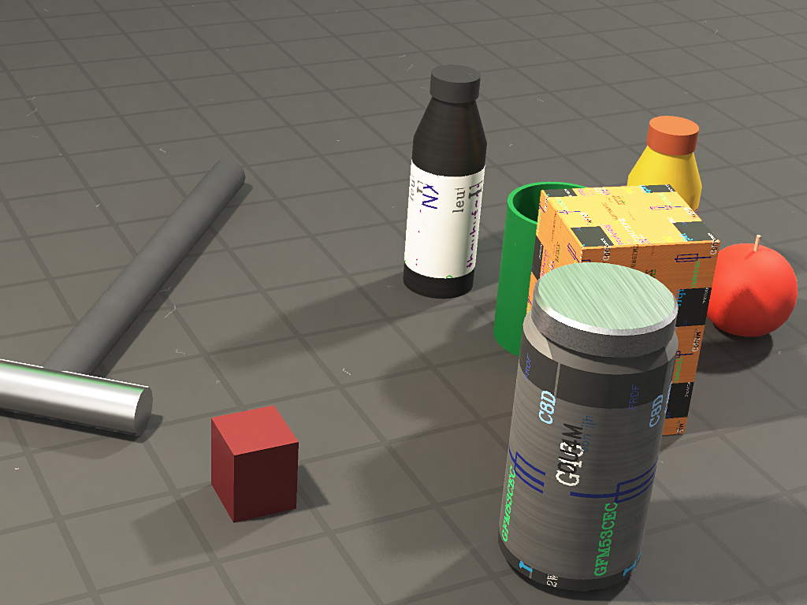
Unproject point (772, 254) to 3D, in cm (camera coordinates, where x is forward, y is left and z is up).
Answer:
(92.3, -22.7, 2.9)

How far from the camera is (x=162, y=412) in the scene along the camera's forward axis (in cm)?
82.8

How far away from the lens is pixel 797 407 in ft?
2.867

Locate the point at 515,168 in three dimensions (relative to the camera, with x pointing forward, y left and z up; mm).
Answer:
(1143, -85, 102)

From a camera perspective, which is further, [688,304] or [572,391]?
[688,304]

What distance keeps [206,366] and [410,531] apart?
7.31 inches

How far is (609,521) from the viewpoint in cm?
69.2

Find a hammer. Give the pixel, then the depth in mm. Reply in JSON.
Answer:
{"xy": [109, 321], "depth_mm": 864}

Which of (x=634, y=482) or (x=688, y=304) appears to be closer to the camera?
(x=634, y=482)

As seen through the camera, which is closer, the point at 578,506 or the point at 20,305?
the point at 578,506

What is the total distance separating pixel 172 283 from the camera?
953mm

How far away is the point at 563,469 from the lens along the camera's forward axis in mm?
679

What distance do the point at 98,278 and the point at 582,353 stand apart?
1.334 ft

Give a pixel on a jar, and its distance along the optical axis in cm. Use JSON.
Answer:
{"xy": [587, 424], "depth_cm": 66.4}

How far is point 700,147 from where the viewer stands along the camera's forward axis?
120.1 centimetres

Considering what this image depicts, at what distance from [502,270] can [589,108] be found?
0.401 m

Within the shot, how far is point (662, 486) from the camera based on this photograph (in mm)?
798

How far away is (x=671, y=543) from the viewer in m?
0.756

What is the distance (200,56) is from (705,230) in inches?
25.17
